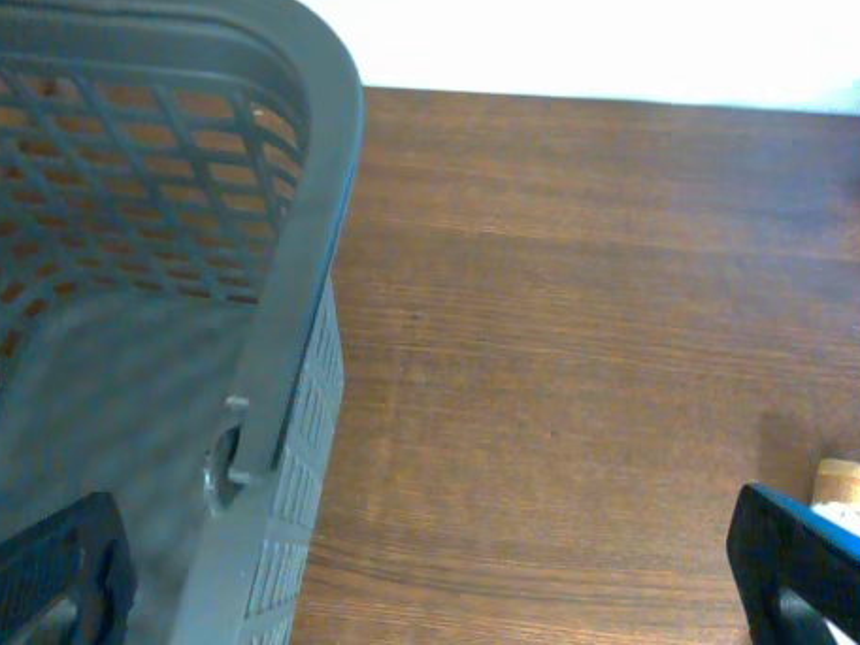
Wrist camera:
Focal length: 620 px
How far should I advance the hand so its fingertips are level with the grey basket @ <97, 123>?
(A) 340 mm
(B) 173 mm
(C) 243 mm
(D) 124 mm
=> (C)
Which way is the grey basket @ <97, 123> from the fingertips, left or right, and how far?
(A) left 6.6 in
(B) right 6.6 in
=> (A)
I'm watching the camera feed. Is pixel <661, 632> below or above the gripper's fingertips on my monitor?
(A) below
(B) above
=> (A)
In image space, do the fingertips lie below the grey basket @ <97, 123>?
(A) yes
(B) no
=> (A)
